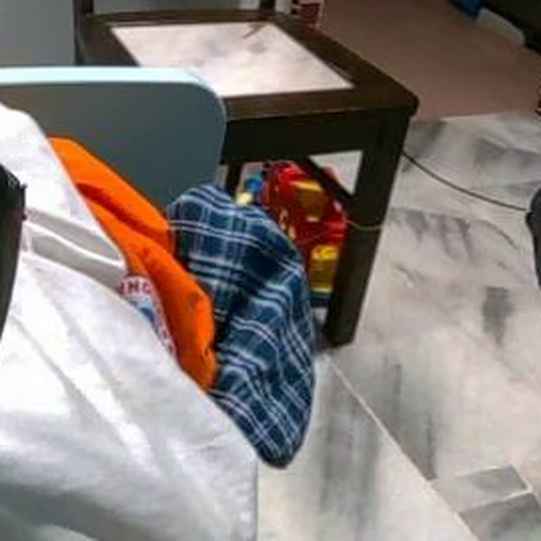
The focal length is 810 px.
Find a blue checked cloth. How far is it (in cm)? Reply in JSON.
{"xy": [229, 243], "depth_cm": 42.9}
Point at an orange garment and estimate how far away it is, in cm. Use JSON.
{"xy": [127, 217], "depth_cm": 42.4}
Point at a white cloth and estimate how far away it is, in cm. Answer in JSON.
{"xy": [105, 503], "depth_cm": 23.3}
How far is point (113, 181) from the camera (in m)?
0.445
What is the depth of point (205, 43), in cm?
117.0
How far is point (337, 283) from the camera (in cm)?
123.0
